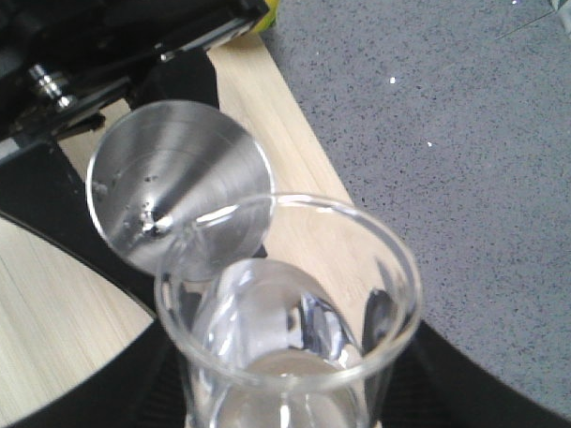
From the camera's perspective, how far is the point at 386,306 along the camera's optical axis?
10.6cm

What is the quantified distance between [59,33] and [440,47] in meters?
0.34

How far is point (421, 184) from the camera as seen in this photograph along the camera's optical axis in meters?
0.34

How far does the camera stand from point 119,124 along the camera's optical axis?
107 mm

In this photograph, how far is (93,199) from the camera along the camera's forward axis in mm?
104

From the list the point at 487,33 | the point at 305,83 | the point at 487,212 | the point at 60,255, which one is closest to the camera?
the point at 60,255

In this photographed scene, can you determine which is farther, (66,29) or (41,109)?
(41,109)

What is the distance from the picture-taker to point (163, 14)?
0.456 ft

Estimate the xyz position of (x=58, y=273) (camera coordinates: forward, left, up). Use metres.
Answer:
(0.225, 0.109, -0.028)

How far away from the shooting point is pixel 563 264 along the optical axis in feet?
1.25

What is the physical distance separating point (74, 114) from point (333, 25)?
255mm

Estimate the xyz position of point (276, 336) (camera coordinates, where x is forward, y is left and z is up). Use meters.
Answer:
(0.111, 0.002, -0.029)

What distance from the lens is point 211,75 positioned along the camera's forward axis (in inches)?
5.56

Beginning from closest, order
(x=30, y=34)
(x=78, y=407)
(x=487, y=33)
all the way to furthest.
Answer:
(x=78, y=407)
(x=30, y=34)
(x=487, y=33)

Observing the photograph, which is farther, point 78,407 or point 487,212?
point 487,212

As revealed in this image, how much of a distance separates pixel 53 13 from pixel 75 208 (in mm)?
46

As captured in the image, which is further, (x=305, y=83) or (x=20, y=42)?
(x=305, y=83)

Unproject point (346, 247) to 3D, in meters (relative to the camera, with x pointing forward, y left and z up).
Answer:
(0.201, -0.027, -0.015)

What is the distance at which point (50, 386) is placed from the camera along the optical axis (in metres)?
0.21

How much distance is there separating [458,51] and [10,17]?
36.8 centimetres

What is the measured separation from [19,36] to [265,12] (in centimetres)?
9.5

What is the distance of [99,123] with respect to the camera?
168 mm
